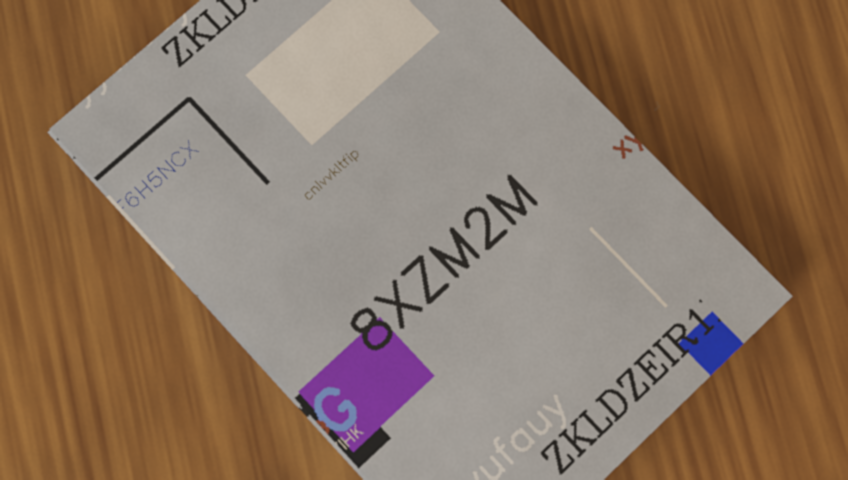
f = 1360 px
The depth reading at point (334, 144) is 38.9 centimeters.
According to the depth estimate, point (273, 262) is 38.2 centimeters from the camera.
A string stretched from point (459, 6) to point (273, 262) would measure 9.3 centimeters.
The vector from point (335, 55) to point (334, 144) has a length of 2.7 centimeters.
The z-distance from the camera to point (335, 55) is 39.4 centimeters.
